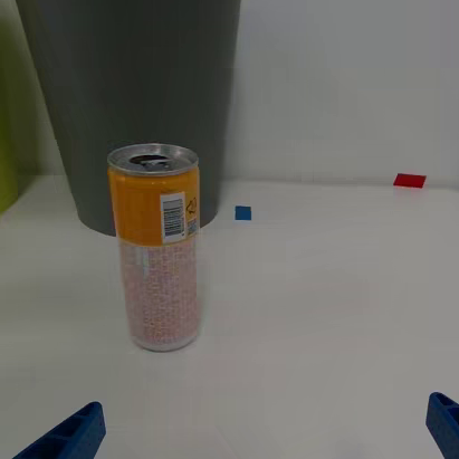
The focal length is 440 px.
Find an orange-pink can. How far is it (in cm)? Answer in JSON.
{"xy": [156, 247], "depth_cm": 26.2}
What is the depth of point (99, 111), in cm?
36.7
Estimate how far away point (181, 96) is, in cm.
37.5
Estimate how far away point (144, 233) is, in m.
0.256
